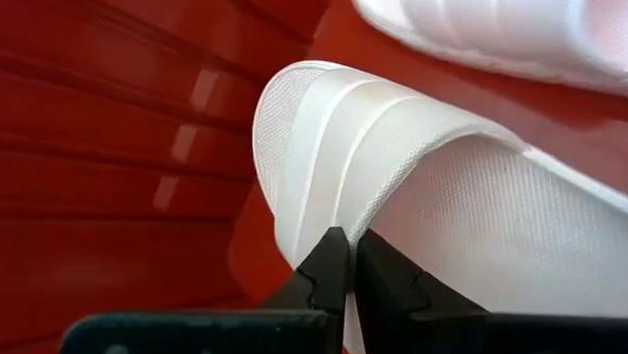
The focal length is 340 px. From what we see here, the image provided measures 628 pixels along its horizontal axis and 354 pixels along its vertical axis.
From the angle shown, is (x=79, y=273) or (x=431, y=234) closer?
(x=431, y=234)

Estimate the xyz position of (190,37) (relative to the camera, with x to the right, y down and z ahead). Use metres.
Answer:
(-0.062, -0.070, 0.173)

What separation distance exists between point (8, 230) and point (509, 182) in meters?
0.219

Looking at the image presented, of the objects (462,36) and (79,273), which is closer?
(462,36)

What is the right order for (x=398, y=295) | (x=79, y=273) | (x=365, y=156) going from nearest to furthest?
(x=398, y=295)
(x=365, y=156)
(x=79, y=273)

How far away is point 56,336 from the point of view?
0.511 ft

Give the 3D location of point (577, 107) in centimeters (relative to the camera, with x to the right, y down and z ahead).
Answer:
(10.4, -2.7, 13.2)

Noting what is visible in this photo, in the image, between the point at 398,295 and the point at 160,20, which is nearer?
the point at 398,295

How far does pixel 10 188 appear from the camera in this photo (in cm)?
15.2

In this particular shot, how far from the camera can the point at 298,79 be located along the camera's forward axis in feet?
0.570

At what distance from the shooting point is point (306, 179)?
0.147 meters

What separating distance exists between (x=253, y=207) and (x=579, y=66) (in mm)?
191

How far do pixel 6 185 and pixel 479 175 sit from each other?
0.665 ft

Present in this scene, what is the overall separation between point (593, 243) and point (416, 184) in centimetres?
6.4

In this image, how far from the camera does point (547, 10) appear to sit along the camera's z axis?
0.331 ft

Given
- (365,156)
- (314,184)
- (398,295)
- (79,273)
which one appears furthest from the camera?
(79,273)

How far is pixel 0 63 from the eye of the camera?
0.434 feet

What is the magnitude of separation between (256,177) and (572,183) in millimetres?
181

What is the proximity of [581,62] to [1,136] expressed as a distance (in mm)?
219

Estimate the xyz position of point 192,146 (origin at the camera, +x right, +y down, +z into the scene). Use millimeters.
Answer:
(-71, -18, 201)

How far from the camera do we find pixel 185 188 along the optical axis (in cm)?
20.9

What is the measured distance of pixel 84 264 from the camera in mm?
175

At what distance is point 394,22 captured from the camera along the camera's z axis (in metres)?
0.163
